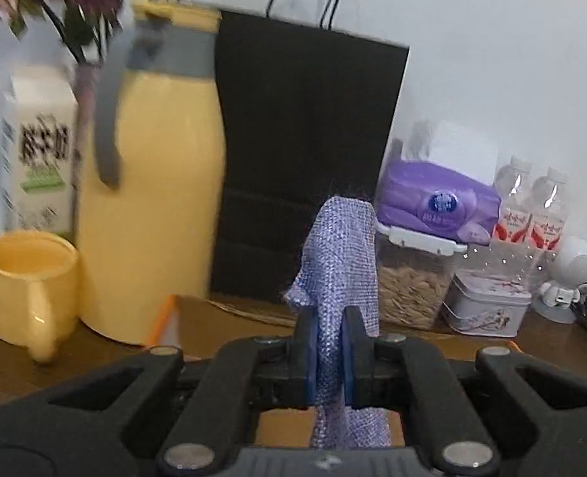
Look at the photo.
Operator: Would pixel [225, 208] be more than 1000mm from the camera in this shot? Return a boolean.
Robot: False
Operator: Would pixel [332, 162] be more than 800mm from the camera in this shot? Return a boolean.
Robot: False
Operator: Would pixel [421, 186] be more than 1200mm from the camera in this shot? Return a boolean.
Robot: False
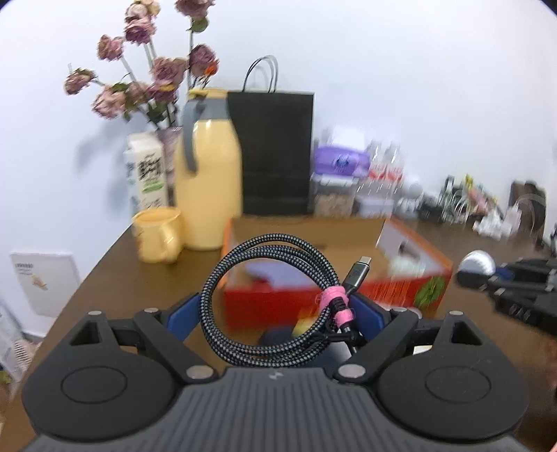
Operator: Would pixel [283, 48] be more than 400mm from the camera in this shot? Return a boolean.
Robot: True
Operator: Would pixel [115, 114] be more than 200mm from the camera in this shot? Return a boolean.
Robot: True
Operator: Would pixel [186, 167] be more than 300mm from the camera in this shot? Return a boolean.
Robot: True
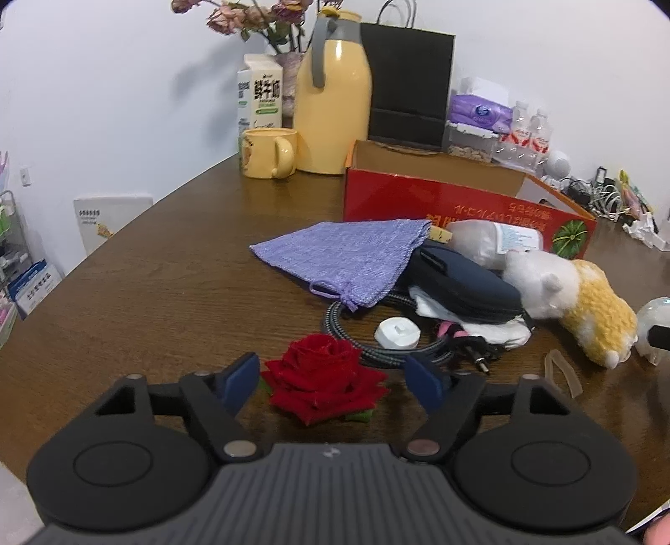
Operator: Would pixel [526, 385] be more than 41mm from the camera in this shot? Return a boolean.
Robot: True
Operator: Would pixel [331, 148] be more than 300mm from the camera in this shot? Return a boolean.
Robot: True
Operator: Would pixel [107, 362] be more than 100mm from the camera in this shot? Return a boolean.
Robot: True
